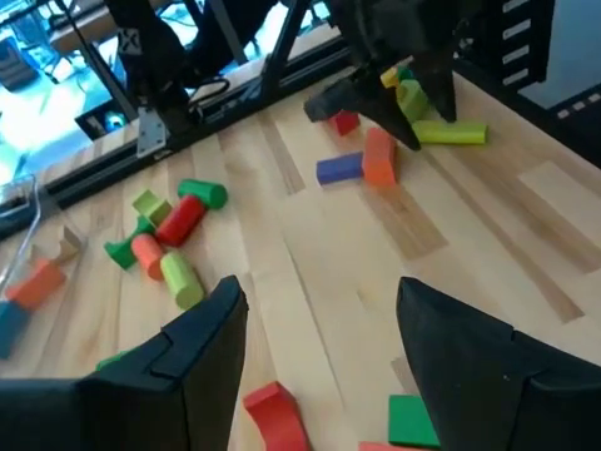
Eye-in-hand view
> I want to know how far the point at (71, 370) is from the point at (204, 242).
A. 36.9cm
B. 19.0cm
B.
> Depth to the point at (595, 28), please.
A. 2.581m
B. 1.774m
B.
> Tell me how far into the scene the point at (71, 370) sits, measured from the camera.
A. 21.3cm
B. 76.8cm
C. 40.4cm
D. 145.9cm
C.
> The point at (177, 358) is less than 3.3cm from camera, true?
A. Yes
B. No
B.
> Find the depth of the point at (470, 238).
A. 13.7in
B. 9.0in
A.
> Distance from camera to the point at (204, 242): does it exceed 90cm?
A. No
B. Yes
A.
